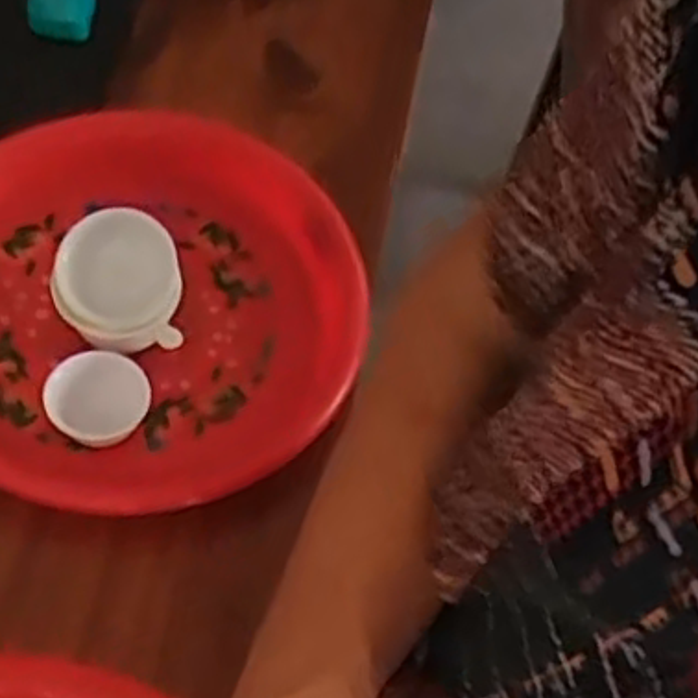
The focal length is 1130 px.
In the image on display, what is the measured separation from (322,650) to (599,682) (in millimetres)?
87

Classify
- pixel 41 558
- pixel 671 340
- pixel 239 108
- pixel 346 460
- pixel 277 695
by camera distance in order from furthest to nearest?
pixel 239 108, pixel 41 558, pixel 346 460, pixel 277 695, pixel 671 340

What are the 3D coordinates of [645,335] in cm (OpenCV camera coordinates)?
(6.7, -0.2, 27.0)

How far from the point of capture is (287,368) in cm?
63.3

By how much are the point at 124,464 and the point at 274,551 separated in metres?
0.099

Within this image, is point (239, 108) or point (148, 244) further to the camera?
point (239, 108)

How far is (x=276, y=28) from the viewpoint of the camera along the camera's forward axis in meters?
0.766

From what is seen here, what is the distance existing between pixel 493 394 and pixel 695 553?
11.8 cm

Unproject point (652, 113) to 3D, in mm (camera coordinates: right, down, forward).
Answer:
(73, -55, 294)

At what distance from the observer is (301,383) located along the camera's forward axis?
2.052 ft

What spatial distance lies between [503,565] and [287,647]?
7.8cm

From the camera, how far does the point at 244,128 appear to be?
702mm

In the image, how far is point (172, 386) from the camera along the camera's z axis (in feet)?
2.009

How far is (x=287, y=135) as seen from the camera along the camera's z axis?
27.97 inches

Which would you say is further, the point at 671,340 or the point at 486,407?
the point at 486,407

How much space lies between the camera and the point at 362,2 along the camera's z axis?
0.797 metres

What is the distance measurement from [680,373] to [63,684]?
28.1cm

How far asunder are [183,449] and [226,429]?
2.8 cm

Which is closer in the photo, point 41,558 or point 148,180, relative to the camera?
point 41,558

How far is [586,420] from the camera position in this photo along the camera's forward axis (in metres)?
0.291

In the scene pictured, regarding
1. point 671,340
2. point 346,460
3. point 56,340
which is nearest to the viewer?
point 671,340

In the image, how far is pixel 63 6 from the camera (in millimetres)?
751

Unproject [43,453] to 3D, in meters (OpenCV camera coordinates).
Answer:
(-0.157, 0.053, 0.568)
